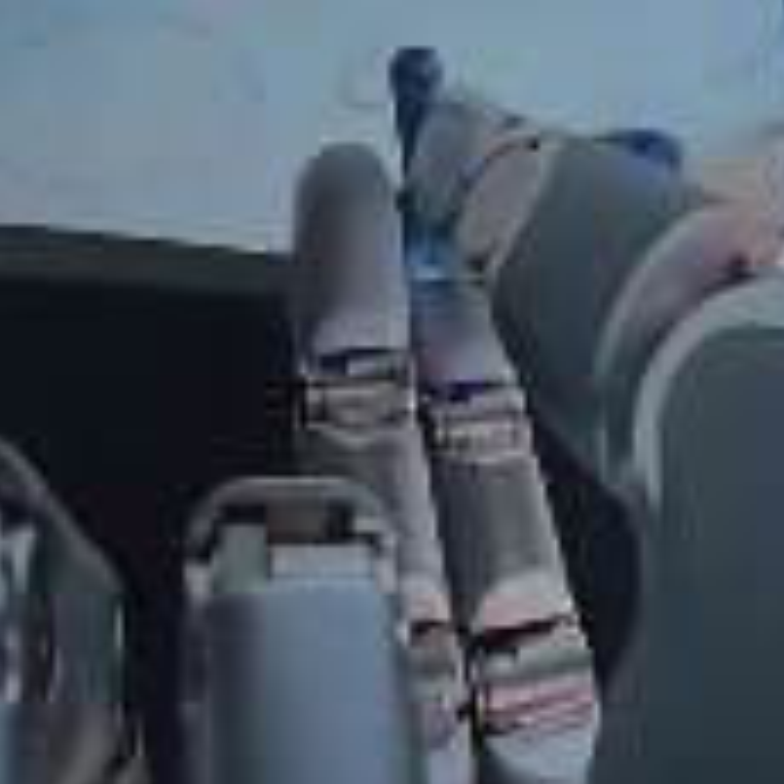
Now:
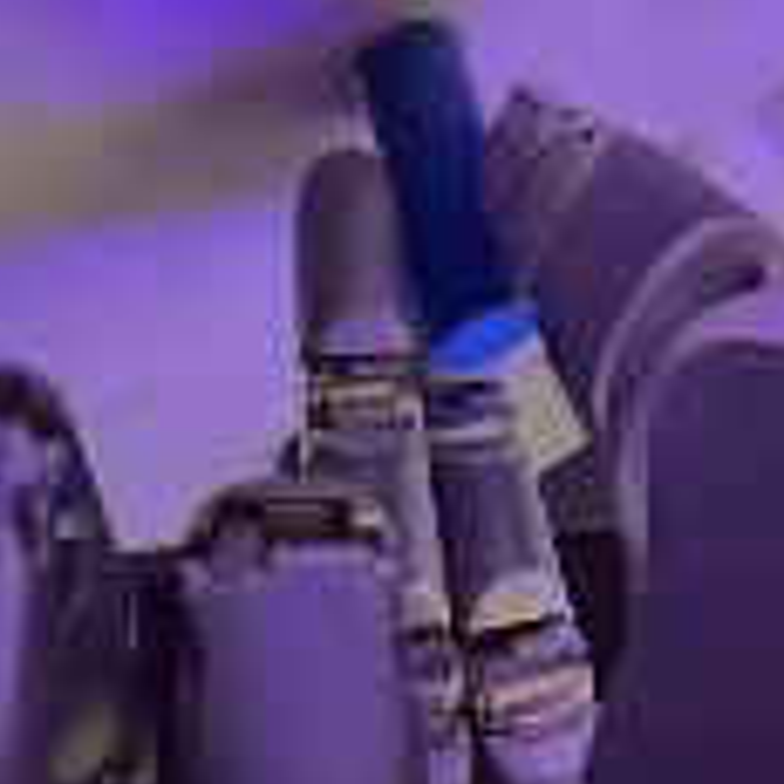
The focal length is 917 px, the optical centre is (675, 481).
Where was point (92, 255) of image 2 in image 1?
out of view
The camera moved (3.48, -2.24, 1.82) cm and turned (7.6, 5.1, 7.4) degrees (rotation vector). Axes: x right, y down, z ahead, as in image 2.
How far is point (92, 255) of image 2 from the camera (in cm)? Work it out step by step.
Same point in image 1: out of view, so can't triangulate
Estimated depth ≈ 13.6 cm
